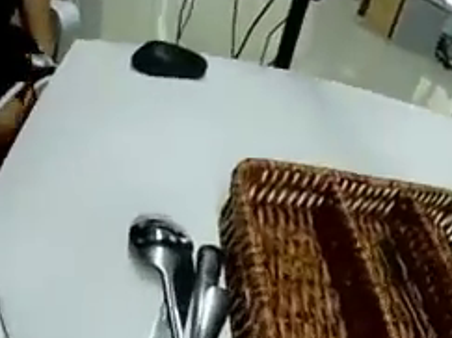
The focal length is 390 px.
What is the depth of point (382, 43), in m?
4.15
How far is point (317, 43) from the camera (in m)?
3.39
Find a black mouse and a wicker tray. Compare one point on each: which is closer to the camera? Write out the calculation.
Black mouse: at (160, 58), depth ≈ 48.5 cm
Wicker tray: at (356, 273), depth ≈ 25.7 cm
Depths: 25.7 < 48.5
Closer: wicker tray
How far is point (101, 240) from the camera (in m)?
0.28
